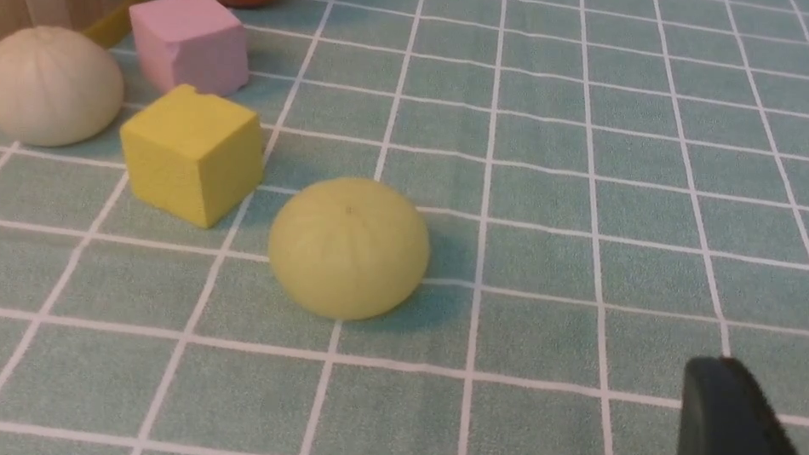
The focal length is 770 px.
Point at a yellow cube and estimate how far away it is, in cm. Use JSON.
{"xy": [190, 140], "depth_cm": 28.1}
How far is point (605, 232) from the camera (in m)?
0.33
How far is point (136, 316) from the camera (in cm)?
26.5
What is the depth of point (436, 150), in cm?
35.3
